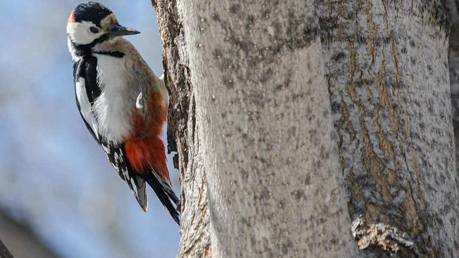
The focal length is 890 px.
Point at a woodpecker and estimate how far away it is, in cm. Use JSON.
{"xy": [121, 102], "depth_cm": 80.0}
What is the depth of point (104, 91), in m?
0.80
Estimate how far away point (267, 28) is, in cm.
43.7
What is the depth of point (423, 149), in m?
0.50
